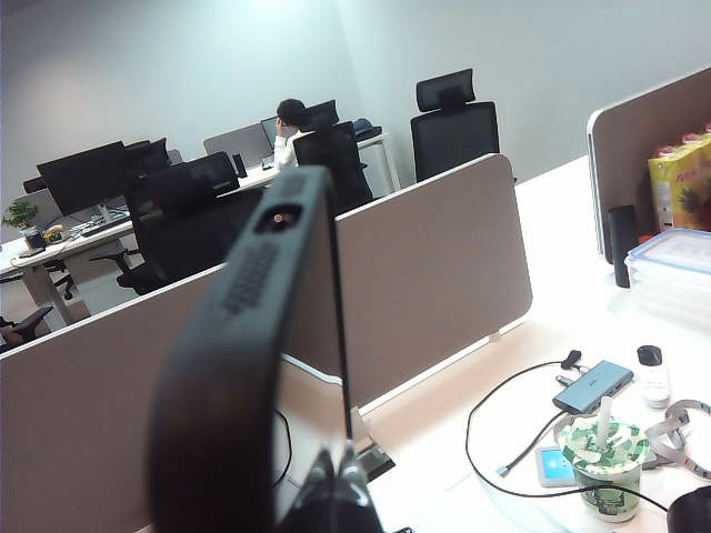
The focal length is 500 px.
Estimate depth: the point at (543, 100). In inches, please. Approximately 121.2 inches.
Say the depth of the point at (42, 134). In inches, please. Approximately 160.2 inches.
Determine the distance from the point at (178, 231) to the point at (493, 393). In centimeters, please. Approximately 167.2 centimeters.
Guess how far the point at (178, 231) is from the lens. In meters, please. Approximately 2.131 meters.
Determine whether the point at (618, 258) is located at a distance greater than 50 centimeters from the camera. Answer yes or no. Yes.
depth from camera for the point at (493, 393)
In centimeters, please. Approximately 84.3 centimeters.
